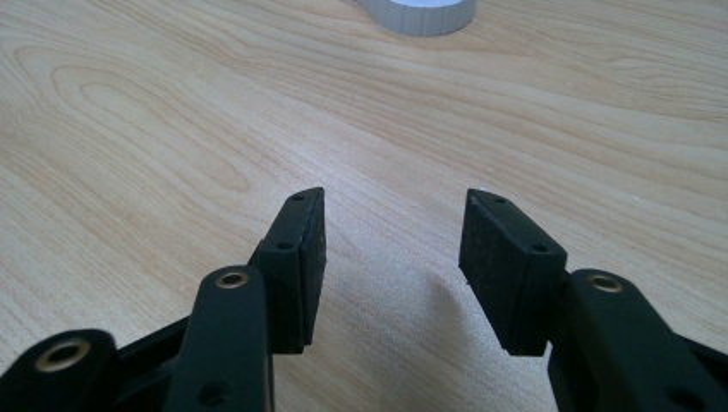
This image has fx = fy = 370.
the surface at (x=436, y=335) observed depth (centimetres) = 10.8
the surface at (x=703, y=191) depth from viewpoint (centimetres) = 13.6
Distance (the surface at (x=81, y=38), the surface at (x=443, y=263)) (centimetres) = 21.0
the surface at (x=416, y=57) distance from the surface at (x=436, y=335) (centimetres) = 12.9
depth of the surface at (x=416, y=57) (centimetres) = 17.8
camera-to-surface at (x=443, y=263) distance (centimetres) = 12.1
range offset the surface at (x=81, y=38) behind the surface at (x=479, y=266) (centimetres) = 9.9
